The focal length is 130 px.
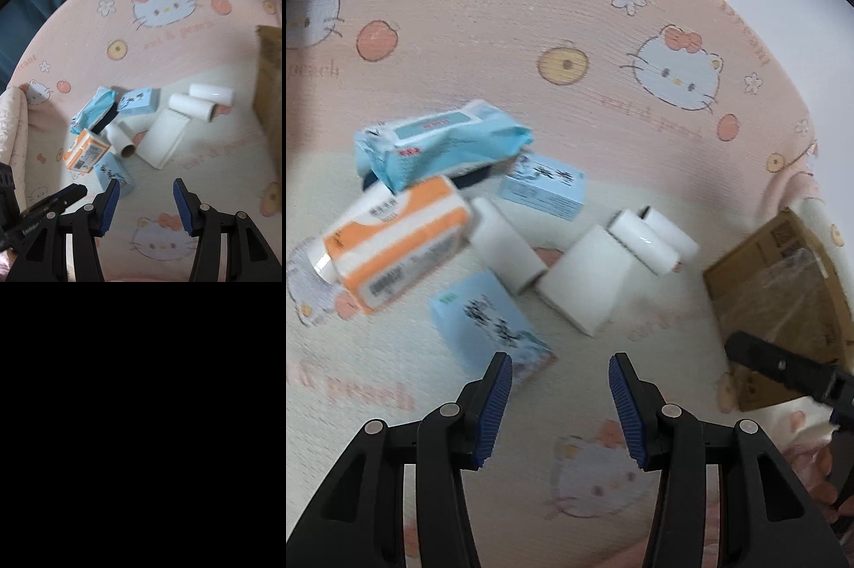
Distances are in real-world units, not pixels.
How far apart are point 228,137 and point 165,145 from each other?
0.137 meters

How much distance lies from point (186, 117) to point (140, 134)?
0.122 metres

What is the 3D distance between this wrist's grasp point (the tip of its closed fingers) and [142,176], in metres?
0.160

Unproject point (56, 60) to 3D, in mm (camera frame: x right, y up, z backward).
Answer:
(-304, 289, -343)

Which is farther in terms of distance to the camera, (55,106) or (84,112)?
(55,106)

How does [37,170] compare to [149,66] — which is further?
[37,170]

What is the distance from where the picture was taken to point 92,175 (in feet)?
1.191

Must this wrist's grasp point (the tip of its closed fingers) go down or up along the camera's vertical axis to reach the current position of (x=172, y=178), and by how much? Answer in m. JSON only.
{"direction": "down", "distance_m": 0.033}

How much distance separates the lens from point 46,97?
18.27 inches

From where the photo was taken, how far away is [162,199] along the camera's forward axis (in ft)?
0.791

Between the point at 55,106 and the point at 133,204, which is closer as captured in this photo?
the point at 133,204

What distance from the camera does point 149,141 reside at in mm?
311

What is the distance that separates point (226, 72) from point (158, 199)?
1.238ft

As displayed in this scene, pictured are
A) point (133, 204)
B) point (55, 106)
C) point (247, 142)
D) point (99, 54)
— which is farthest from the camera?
point (55, 106)

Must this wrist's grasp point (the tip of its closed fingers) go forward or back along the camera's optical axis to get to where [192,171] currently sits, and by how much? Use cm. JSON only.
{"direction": "forward", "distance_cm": 10.9}

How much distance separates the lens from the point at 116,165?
0.987 feet

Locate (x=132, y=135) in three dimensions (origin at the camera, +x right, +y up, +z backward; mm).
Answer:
(-22, 15, -346)

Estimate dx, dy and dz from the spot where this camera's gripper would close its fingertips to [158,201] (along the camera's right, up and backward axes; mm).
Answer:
(31, -79, -114)

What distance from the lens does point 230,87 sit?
10.32 inches

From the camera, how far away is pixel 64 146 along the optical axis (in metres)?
0.524

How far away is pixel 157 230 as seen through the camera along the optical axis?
0.216 m

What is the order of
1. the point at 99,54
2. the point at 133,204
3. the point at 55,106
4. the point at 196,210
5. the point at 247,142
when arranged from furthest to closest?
the point at 55,106 > the point at 99,54 > the point at 133,204 > the point at 247,142 > the point at 196,210

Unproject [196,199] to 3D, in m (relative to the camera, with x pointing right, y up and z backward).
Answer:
(0.039, -0.042, -0.084)

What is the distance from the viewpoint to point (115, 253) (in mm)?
226

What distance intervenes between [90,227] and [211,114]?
0.963 ft

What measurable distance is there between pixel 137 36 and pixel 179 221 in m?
0.464

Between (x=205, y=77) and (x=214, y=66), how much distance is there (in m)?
0.059
